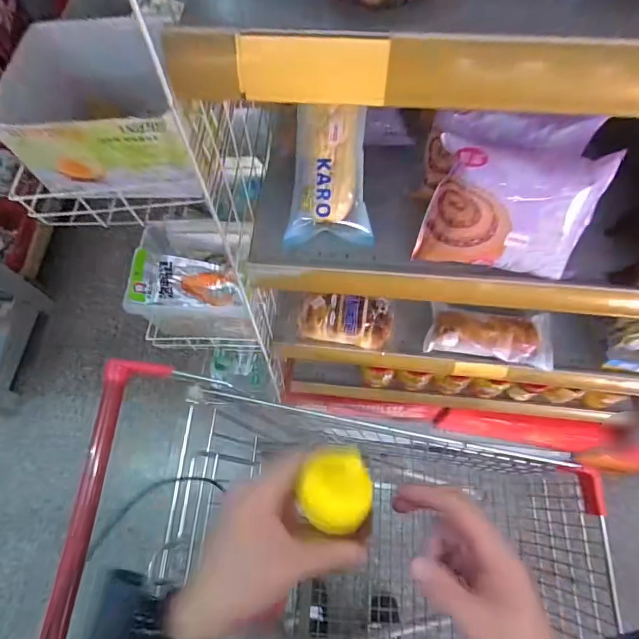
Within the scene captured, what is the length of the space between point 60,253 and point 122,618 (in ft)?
5.205

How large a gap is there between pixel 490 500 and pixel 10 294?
1.576 metres

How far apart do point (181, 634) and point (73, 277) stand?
1.569 metres

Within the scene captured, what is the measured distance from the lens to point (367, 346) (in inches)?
29.35

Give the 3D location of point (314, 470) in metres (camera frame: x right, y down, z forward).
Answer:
(-0.004, 0.112, 0.317)

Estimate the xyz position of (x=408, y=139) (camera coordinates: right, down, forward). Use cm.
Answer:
(11.7, -23.5, 56.2)

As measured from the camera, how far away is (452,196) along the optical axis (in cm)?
46.2

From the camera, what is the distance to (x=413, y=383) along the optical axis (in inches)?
38.14

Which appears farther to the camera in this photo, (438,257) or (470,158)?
(438,257)

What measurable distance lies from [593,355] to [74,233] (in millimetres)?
1618

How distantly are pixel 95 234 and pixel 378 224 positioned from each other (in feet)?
4.334

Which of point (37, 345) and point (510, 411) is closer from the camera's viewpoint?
point (510, 411)

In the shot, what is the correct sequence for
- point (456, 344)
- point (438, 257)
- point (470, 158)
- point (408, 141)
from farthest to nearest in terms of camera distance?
1. point (456, 344)
2. point (408, 141)
3. point (438, 257)
4. point (470, 158)

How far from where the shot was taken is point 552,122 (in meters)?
0.442

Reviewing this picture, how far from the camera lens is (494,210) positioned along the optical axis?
0.445m

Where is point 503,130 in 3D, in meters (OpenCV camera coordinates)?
(0.199, -0.205, 0.465)

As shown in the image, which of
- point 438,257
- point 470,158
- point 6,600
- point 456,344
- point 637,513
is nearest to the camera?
point 470,158

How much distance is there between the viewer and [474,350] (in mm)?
728

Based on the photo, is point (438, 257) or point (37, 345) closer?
point (438, 257)

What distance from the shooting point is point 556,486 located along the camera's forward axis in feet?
2.803

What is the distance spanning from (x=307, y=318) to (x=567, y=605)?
712 mm

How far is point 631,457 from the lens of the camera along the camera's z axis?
3.270 ft

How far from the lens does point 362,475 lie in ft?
1.038
